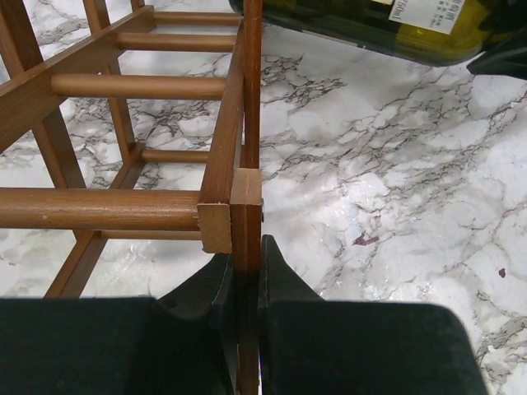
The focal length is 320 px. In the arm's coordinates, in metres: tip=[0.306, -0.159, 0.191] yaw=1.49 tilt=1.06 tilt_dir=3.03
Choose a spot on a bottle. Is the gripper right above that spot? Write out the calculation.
Bottle: pixel (426, 32)
Going straight down, the gripper lands at: (251, 242)
Error right in the picture ≈ 0.130 m
Error up in the picture ≈ 0.159 m
Picture right, in the arm's axes = (cos(yaw), sin(yaw)) = (cos(1.49), sin(1.49)) = (0.081, 0.997)
Picture up, in the arm's axes = (-sin(yaw), cos(yaw)) = (-0.997, 0.081)
Move = error right × picture right + error up × picture up = 0.130 × (0.081, 0.997) + 0.159 × (-0.997, 0.081) = (-0.148, 0.142) m
New position = tip + move = (0.306, -0.159) + (-0.148, 0.142) = (0.158, -0.017) m
Distance to move = √((-0.148)² + 0.142²) = 0.205 m
Lined up (within 0.02 m)? 0.205 ≥ 0.02, so no
